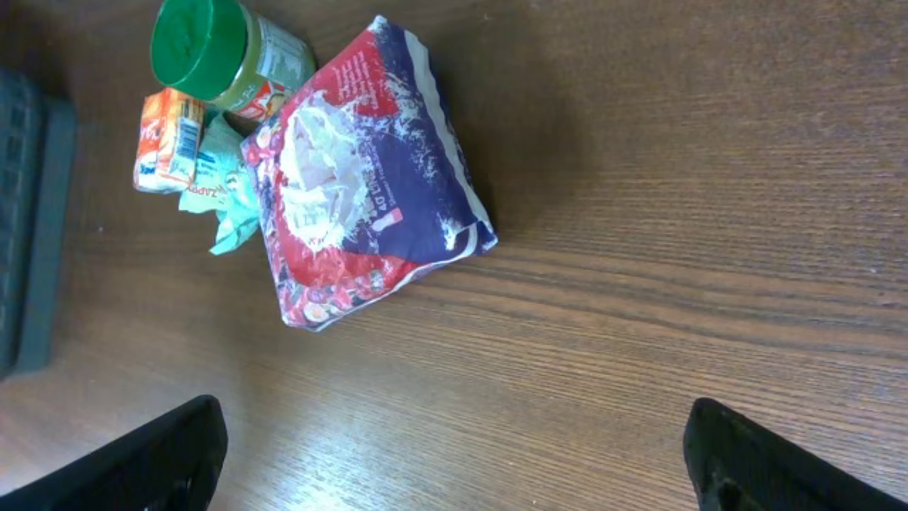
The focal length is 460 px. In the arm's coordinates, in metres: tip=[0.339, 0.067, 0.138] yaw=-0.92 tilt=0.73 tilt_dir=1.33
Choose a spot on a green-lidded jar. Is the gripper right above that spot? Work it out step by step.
Green-lidded jar: at (229, 57)
Where the gripper would land: (600, 357)
Gap right in the picture ≈ -0.195 m
Gap up in the picture ≈ 0.173 m
Picture right, in the arm's axes = (cos(yaw), sin(yaw)) = (cos(-0.92), sin(-0.92)) = (0.606, -0.796)
Picture up, in the arm's axes = (-sin(yaw), cos(yaw)) = (0.796, 0.606)
Move = gap right × picture right + gap up × picture up = -0.195 × (0.606, -0.796) + 0.173 × (0.796, 0.606) = (0.020, 0.260) m
Goal = tip + move = (0.339, 0.067) + (0.020, 0.260) = (0.359, 0.327) m
Distance to move = √(0.020² + 0.260²) = 0.261 m
Lined up (within 0.02 m)? 0.261 ≥ 0.02, so no
